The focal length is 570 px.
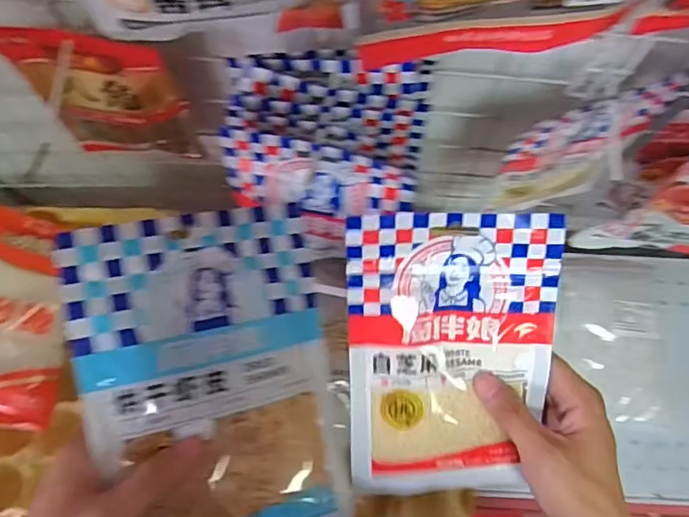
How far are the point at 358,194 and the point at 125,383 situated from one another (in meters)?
0.184

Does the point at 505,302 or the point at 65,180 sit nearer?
the point at 505,302

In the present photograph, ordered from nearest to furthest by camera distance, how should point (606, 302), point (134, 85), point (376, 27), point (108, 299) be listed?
point (376, 27)
point (108, 299)
point (134, 85)
point (606, 302)

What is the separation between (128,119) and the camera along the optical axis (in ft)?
1.529

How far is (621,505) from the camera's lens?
1.108ft

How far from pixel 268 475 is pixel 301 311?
104 millimetres

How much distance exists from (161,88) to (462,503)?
1.504 ft

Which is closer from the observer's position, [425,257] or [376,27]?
[376,27]

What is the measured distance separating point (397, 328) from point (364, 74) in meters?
0.169

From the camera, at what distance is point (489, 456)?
1.250ft

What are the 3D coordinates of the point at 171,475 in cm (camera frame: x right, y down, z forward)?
(-9.7, 12.2, 32.0)

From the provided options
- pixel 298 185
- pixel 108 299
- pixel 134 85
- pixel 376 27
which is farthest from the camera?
pixel 134 85

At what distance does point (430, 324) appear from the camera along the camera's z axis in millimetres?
354

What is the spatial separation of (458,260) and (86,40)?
0.287 m

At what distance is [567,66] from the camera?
0.419 meters

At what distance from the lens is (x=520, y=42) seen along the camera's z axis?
0.829 ft

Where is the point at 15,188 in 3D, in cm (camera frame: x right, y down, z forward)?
(-38.4, -8.2, 66.8)

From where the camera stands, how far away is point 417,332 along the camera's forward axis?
0.354m

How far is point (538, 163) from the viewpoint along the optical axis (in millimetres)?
439

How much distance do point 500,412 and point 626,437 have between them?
335mm

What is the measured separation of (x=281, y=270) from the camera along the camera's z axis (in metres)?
0.378

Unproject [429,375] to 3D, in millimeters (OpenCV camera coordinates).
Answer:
(53, 74, 356)

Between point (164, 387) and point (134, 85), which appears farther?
point (134, 85)
